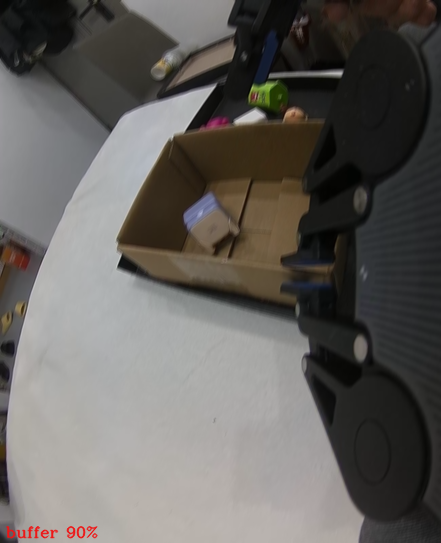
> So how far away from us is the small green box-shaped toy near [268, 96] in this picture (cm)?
32.8 cm.
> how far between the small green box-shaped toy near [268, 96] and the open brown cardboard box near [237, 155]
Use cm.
16.2 cm.
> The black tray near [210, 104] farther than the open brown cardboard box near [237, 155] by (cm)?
13.4 cm.
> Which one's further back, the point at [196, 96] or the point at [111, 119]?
The point at [111, 119].
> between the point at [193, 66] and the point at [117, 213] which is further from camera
The point at [193, 66].
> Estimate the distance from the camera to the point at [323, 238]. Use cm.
9.7 cm.
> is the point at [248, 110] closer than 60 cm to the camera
Yes.
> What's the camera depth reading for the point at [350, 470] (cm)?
5.0 cm.
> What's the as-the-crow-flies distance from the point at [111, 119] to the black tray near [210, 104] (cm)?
137.2 cm.
